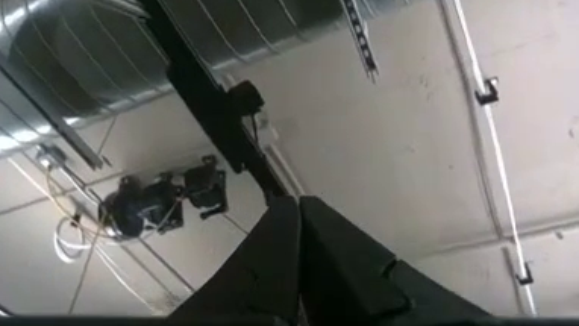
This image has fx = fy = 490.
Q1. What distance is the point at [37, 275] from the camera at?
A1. roughly 221.4 cm

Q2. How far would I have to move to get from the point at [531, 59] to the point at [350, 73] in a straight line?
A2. roughly 55.2 cm

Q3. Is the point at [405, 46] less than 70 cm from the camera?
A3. no

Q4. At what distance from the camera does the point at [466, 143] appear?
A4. roughly 175.5 cm

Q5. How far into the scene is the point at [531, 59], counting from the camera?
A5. roughly 155.8 cm

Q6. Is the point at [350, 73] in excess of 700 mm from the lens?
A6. yes

